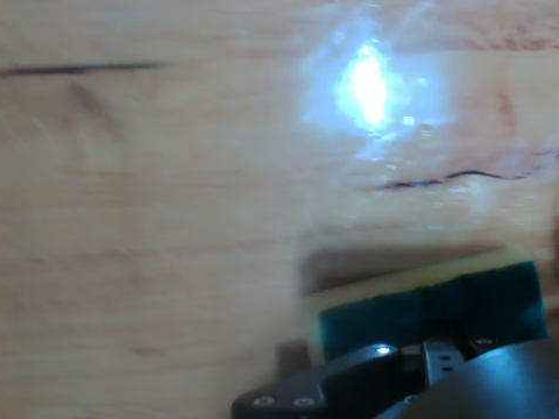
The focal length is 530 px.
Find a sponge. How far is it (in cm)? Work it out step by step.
Pixel: (475, 292)
Edges: (307, 328), (539, 290)
Size in pixels = sqrt((539 - 307)**2 + (328 - 290)**2) = 235 px
Real size ~ 9.0 cm
Depth = focal length * real size / size in pixels = 530 * 9.0 / 235 = 20.3 cm
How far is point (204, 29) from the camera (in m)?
0.227
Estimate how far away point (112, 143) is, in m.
0.231
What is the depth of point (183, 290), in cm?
23.5
